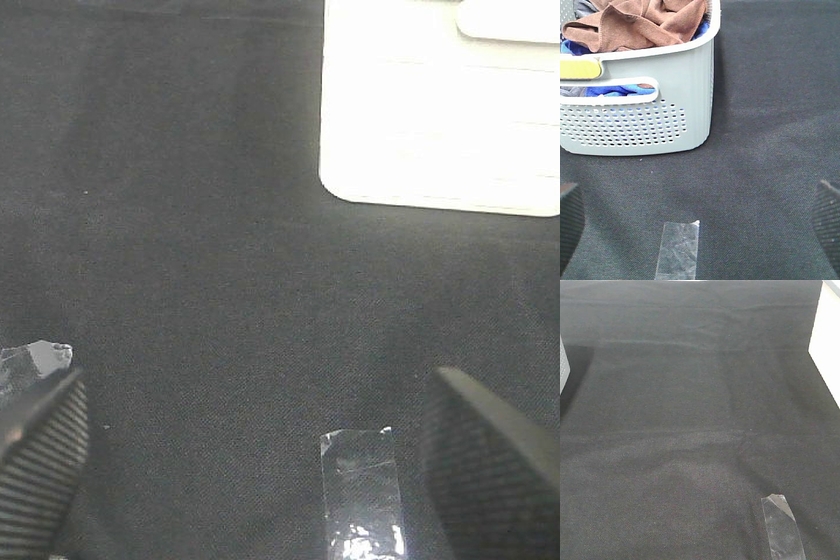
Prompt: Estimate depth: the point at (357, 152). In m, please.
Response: 0.441

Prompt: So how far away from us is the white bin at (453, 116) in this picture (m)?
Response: 0.411

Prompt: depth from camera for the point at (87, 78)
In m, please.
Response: 0.527

